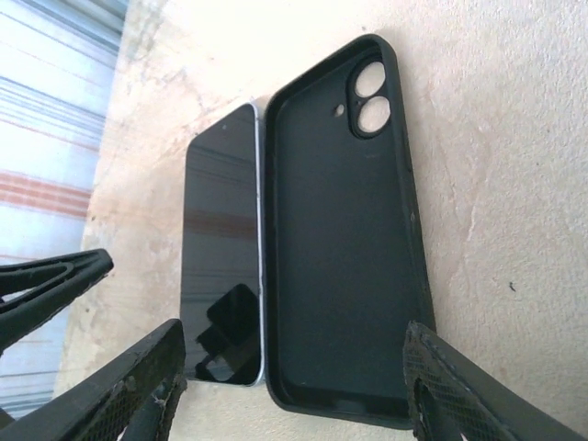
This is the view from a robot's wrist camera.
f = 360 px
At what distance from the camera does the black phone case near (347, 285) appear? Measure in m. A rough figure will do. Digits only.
0.14
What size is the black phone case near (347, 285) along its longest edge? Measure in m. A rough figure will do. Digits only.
0.15
